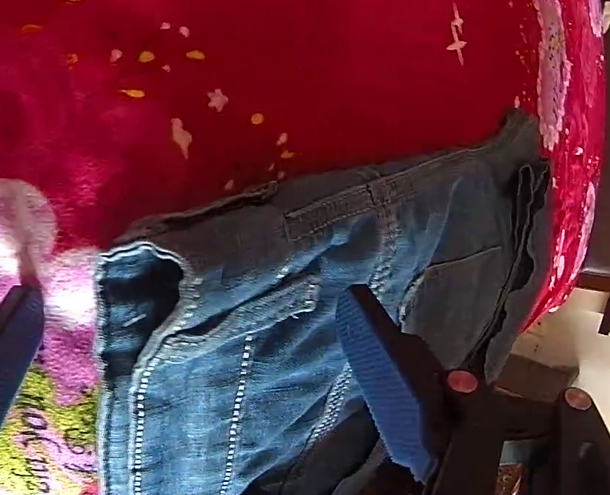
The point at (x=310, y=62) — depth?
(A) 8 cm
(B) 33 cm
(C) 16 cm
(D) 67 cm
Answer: (C)
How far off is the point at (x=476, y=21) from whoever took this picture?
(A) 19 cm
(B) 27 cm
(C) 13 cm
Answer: (B)
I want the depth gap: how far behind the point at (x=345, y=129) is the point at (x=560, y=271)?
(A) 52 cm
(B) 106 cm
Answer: (A)
